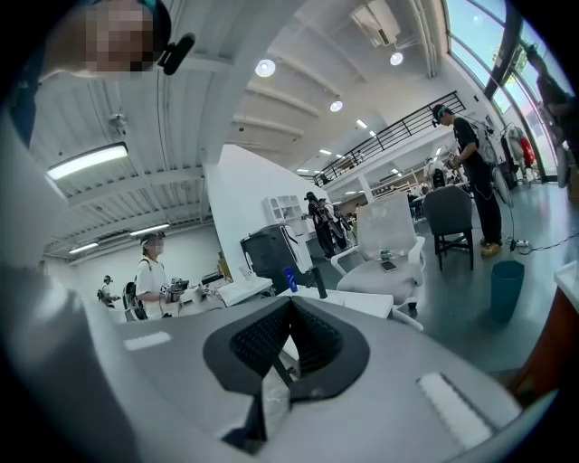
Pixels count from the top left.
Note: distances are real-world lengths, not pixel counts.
The distance of the spot at x=227, y=231 from the spot at x=267, y=124 is about 18 feet.
From the lens, the spot at x=278, y=153 is about 23 feet away.
The camera sees the spot at x=310, y=103 at a depth of 15 feet.
From the lens, the spot at x=220, y=124 is about 4 feet away.
From where the picture was taken, the spot at x=245, y=182 is about 10 feet away.
